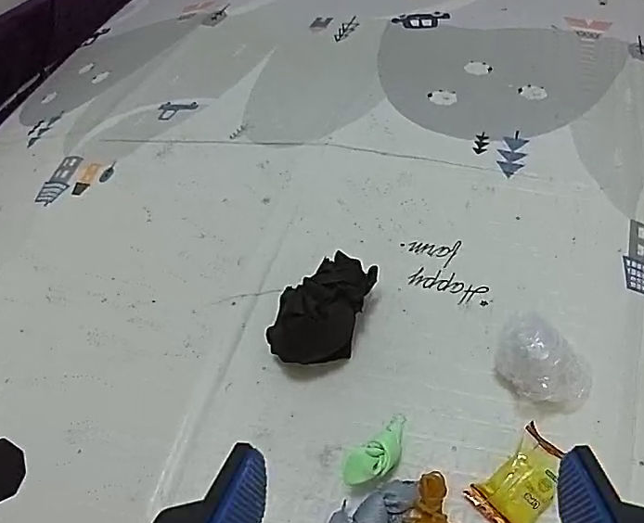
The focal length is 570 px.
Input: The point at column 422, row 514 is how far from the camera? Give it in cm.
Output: 41.7 centimeters.
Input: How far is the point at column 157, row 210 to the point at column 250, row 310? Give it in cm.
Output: 22.1 centimeters.
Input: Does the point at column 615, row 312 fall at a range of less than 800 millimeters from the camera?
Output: Yes.
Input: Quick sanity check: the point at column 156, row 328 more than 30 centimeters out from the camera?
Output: Yes.
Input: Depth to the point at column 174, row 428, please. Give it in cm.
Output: 52.2 centimeters.
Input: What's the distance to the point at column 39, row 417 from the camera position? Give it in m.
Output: 0.561 meters.
